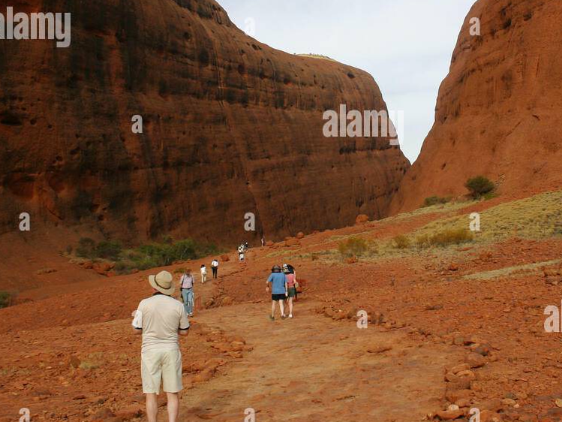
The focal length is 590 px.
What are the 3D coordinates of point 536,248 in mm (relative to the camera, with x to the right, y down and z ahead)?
(6325, 945, 14110)

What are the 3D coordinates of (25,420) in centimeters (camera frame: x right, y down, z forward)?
(-239, 197, 622)

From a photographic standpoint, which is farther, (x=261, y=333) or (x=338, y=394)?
(x=261, y=333)

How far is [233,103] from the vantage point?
45.3 metres

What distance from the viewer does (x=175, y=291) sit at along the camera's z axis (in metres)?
17.7

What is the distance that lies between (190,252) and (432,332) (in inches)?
965

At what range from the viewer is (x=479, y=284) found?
449 inches

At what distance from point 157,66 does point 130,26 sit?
3.16 metres

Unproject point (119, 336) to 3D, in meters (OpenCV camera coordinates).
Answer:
(-2.75, 2.15, 11.02)

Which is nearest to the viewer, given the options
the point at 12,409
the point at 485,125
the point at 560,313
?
the point at 12,409

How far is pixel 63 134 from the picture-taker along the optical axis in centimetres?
2911

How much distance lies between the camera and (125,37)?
113ft

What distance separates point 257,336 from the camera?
10702 millimetres

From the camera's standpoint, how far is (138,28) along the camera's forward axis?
3529 cm

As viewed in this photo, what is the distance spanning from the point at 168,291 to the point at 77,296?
493 inches

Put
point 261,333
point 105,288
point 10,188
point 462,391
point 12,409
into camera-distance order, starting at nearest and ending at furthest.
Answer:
point 462,391 < point 12,409 < point 261,333 < point 105,288 < point 10,188

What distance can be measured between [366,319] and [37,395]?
526 cm

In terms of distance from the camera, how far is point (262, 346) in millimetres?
9748

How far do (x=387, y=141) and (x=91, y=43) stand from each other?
4713cm

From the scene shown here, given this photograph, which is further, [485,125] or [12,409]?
[485,125]

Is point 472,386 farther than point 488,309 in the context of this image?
No

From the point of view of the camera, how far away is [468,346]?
7671 mm

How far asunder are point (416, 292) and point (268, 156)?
36.0 meters
